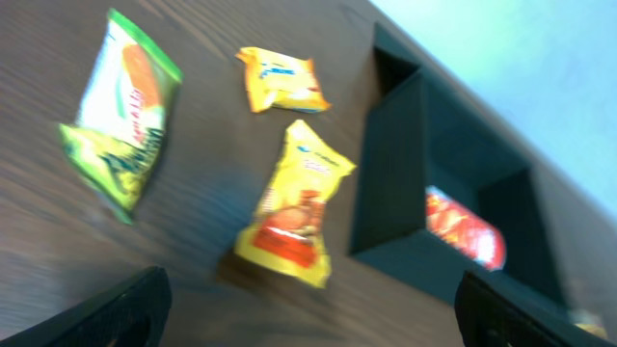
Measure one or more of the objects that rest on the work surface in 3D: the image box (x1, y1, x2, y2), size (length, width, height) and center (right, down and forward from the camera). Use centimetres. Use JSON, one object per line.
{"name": "yellow snack packet", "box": [59, 9, 183, 224], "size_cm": [12.0, 4.8, 3.9], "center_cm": [-10.9, -3.6, 18.6]}
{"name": "yellow snack packet", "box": [234, 120, 355, 287], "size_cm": [11.5, 6.3, 3.5], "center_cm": [-0.5, 2.0, 23.5]}

